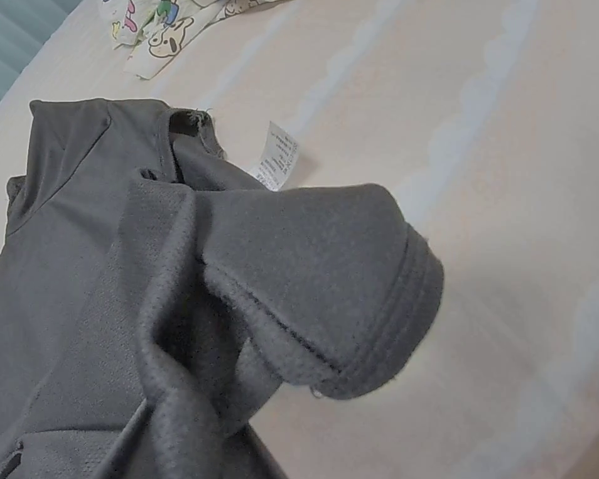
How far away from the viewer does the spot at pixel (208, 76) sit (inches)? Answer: I'd estimate 8.7 inches.
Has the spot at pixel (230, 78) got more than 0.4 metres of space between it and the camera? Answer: no
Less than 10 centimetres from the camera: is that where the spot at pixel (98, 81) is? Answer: no
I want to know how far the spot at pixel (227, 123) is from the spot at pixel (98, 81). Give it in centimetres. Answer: About 27.2 centimetres.
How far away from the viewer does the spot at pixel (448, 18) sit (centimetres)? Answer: Approximately 15.9 centimetres.
